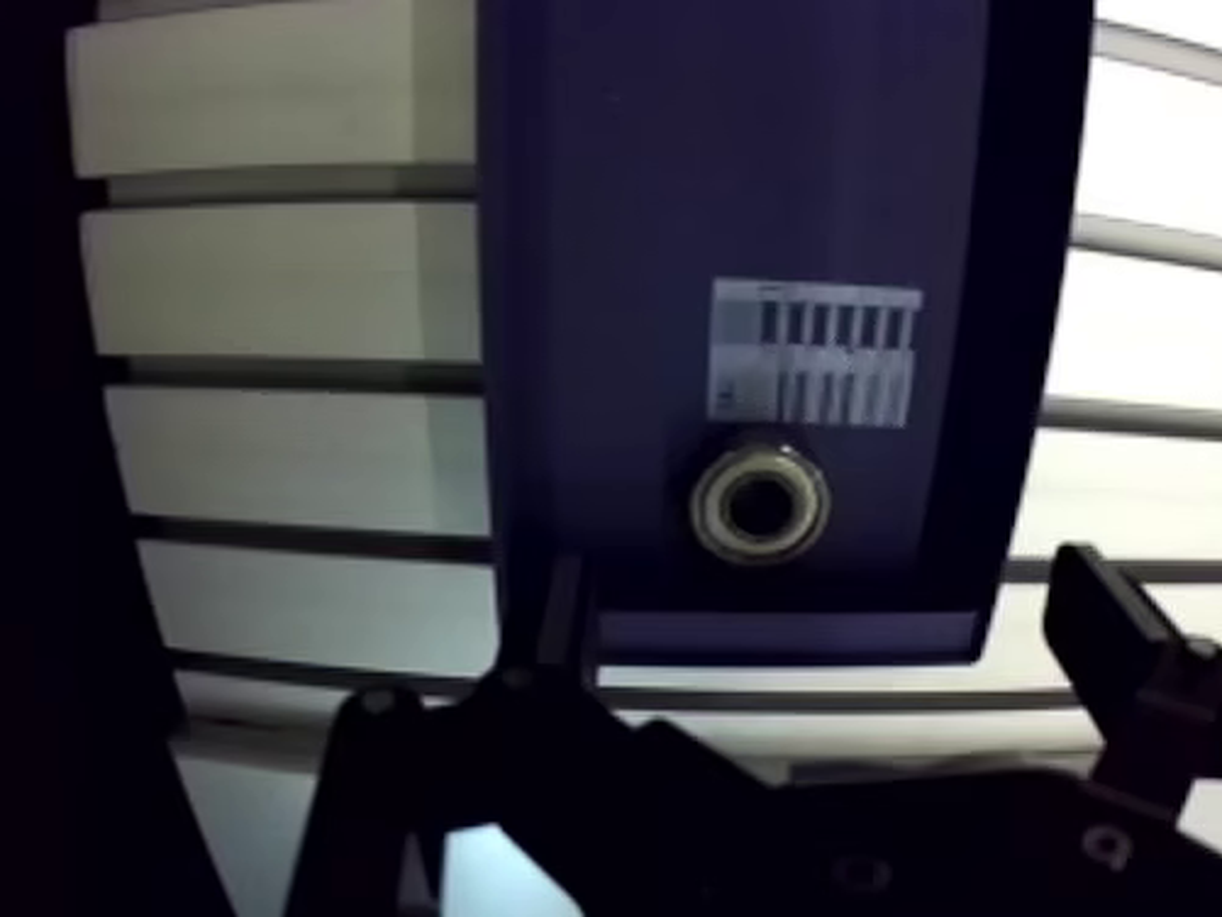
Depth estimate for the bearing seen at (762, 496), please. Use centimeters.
Approx. 23.2 centimeters.
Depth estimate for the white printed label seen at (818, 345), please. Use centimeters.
Approx. 22.0 centimeters.
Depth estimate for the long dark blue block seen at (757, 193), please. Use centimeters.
Approx. 20.4 centimeters.
